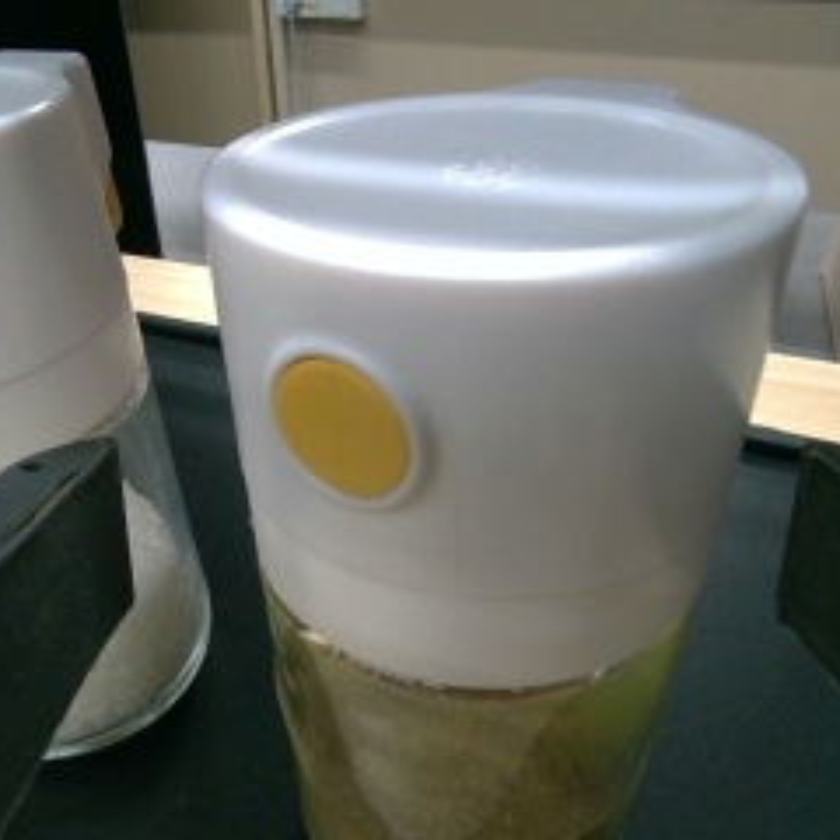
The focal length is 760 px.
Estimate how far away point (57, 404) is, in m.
0.116
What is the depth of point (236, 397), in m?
0.079
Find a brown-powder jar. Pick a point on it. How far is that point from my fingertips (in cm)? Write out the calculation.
Where the fingertips would meet: at (443, 464), depth ≈ 11.2 cm
Brown-powder jar: at (502, 351), depth ≈ 5.9 cm
Ahead = object depth - fingertip depth = 5.9 - 11.2 = -5.3 cm
Right of the fingertips ≈ 0.0 cm
Down from the fingertips ≈ -1.2 cm
Distance = √(ahead² + right² + down²) = √((-5.3)² + 0.0² + (-1.2)²) = 5.4 cm
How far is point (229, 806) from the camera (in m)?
0.156
